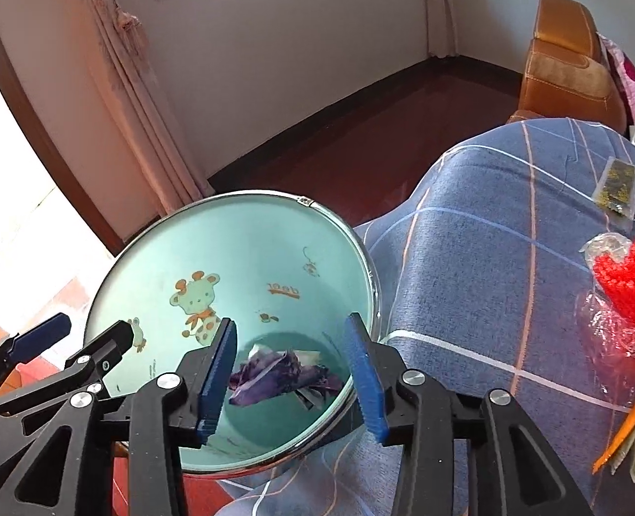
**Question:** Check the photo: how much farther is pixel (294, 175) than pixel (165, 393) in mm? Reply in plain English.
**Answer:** Around 1187 mm deeper.

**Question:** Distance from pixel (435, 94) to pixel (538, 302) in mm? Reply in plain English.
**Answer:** Close to 1978 mm.

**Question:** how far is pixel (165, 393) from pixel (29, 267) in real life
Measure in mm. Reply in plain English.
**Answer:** Around 1841 mm, point to point.

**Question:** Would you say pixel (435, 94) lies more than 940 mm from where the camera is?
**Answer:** Yes.

